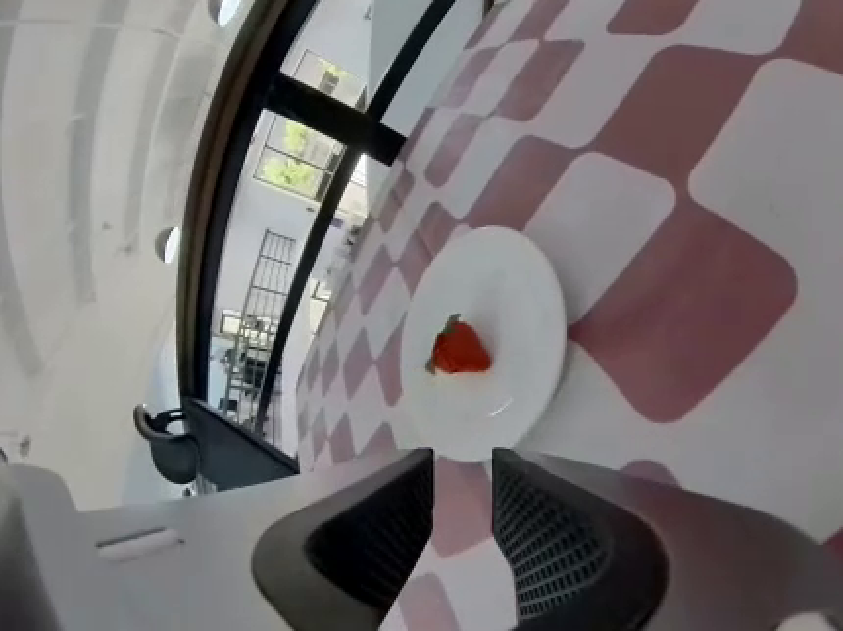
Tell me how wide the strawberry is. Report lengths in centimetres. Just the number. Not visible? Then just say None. 3.0
